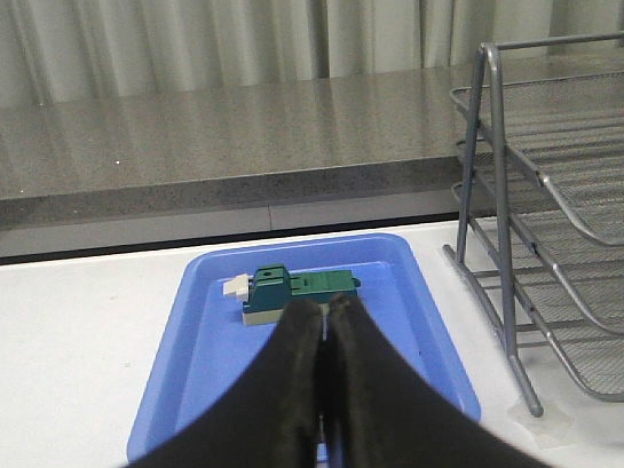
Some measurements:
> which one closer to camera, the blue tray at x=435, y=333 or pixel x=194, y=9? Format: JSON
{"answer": "blue tray at x=435, y=333"}
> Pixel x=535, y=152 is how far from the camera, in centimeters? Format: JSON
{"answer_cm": 52.0}
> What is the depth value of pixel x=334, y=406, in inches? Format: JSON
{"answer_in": 3.8}
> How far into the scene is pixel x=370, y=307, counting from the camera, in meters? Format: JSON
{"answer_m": 0.590}
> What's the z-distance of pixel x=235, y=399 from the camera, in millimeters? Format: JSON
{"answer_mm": 81}
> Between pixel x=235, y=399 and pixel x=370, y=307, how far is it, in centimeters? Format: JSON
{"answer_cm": 51.7}
